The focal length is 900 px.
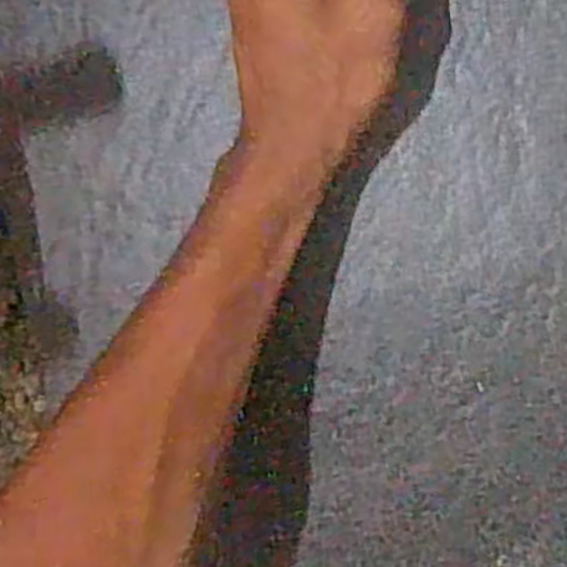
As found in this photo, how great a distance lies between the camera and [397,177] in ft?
1.37

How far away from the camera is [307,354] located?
1.446 ft

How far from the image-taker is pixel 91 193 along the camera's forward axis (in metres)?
0.45

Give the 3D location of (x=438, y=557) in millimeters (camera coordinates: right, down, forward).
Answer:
(77, 136, 442)

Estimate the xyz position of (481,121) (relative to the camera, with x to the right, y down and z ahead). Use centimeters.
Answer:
(9.2, -7.5, 40.9)

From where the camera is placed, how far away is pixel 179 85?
1.424ft

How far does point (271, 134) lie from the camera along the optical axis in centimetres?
35.9

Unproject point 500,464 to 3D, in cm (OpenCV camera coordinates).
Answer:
(10.6, 8.8, 43.0)

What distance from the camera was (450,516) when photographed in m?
0.44

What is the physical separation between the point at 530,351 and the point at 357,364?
0.08 meters

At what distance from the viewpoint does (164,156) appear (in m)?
0.44

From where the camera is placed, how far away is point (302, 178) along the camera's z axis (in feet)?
1.20

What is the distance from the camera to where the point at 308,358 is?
44.1cm
